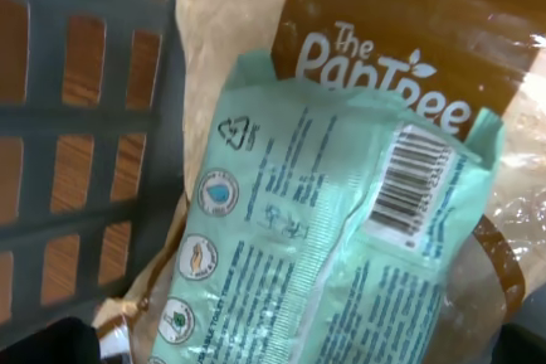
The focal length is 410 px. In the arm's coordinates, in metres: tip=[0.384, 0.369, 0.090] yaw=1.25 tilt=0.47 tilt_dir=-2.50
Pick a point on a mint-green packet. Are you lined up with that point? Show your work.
Mint-green packet: pixel (313, 272)
Spot straight below the gripper: (302, 321)
Offset right in the picture ≈ 0.001 m
Offset up in the picture ≈ 0.013 m
Picture right, in the arm's axes = (cos(yaw), sin(yaw)) = (cos(1.25), sin(1.25)) = (0.315, 0.949)
Picture up, in the arm's axes = (-sin(yaw), cos(yaw)) = (-0.949, 0.315)
Move = offset right · picture right + offset up · picture up = 0.001 · (0.315, 0.949) + 0.013 · (-0.949, 0.315) = (-0.012, 0.005) m
Goal = tip + move = (0.384, 0.369) + (-0.012, 0.005) = (0.372, 0.374) m
Distance to move = √((-0.012)² + 0.005²) = 0.013 m
Lined up (within 0.02 m)? 0.013 < 0.02, so yes
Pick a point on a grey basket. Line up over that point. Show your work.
Grey basket: pixel (11, 130)
Spot straight below the gripper: (302, 321)
Offset right in the picture ≈ -0.079 m
Offset up in the picture ≈ 0.048 m
Picture right, in the arm's axes = (cos(yaw), sin(yaw)) = (cos(1.25), sin(1.25)) = (0.315, 0.949)
Picture up, in the arm's axes = (-sin(yaw), cos(yaw)) = (-0.949, 0.315)
Move = offset right · picture right + offset up · picture up = -0.079 · (0.315, 0.949) + 0.048 · (-0.949, 0.315) = (-0.070, -0.060) m
Goal = tip + move = (0.384, 0.369) + (-0.070, -0.060) = (0.314, 0.309) m
Distance to move = √((-0.070)² + (-0.060)²) = 0.092 m
Lined up to begin with (within 0.02 m)? 0.092 ≥ 0.02, so no
